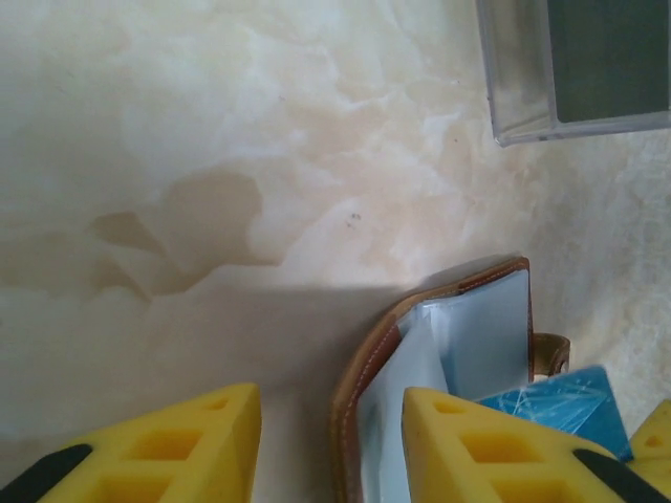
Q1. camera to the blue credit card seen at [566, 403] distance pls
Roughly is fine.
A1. 0.12 m

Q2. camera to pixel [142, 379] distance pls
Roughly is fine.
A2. 0.09 m

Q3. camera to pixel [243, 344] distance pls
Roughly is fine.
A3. 0.11 m

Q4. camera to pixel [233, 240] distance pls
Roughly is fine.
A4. 0.10 m

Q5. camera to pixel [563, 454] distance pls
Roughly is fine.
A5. 0.06 m

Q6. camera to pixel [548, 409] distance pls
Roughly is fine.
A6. 0.12 m

